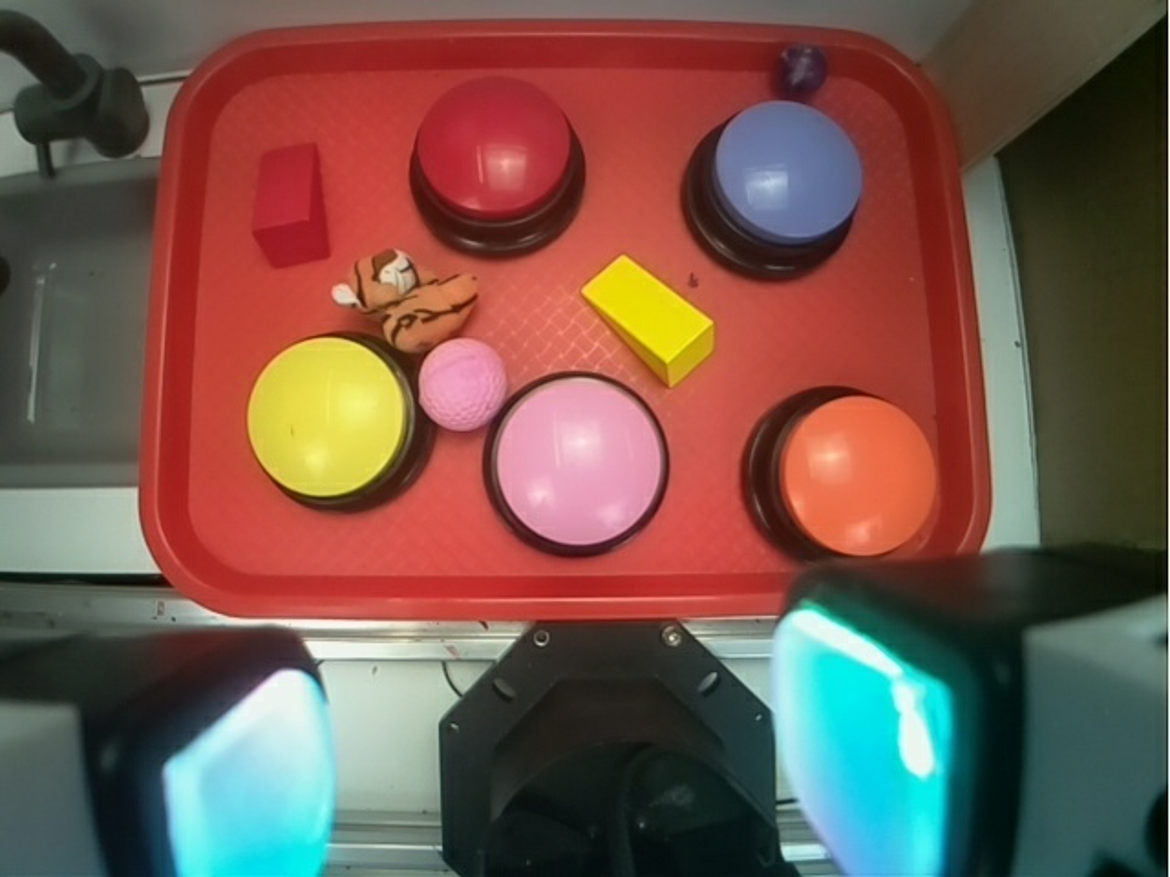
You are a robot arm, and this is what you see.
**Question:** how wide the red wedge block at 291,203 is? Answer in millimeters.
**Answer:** 32

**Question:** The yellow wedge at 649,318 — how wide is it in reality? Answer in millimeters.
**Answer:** 32

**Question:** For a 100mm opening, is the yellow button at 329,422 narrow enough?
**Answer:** Yes

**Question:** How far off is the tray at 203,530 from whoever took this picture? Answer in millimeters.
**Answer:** 283

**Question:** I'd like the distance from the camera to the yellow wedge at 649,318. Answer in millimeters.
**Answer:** 285

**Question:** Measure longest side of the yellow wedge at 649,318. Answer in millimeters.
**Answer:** 65

